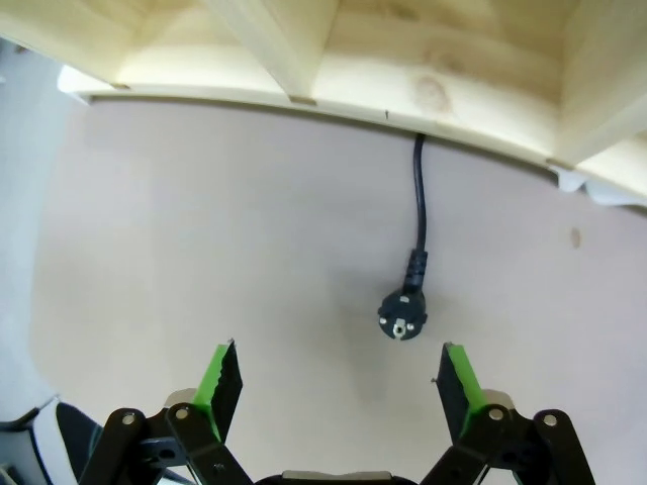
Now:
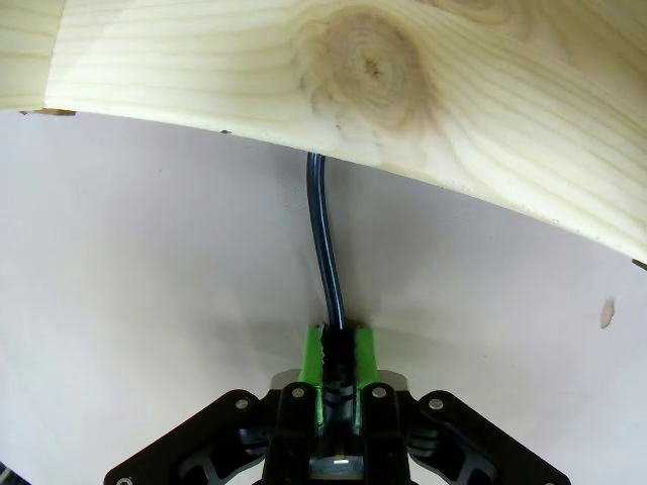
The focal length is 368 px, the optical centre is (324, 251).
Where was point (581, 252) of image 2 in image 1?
[547, 198]
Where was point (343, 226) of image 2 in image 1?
[419, 183]
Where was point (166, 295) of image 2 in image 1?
[319, 223]
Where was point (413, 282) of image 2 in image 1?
[455, 212]
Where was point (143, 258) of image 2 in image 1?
[308, 201]
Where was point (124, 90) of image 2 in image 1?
[349, 95]
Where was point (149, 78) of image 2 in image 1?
[359, 92]
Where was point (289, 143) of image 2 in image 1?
[407, 114]
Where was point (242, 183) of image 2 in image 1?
[370, 162]
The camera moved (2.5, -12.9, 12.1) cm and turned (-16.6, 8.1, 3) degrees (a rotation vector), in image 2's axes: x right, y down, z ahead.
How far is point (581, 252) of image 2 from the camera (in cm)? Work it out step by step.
In image 1: (547, 198)
Lens distortion: too large to triangulate
Estimated depth ≈ 13.8 cm
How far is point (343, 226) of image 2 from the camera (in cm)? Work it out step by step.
In image 1: (419, 183)
Lens distortion: small
Corrected for the turn = (419, 183) rotated by (16.6, -8.1, -3) degrees = (365, 62)
Disparity in y = 62 − 226 = -164 px
Pixels from centre = 62 − 251 = -189 px
Depth = (focal length × move down − pixels from centre × move ahead) ÷ disparity = (368 × (-12.9) − (-189) × 12.1) ÷ (-164) = (-4747.2 − (-2286.9)) ÷ (-164) = -2460.3 ÷ (-164) = 15.0 cm
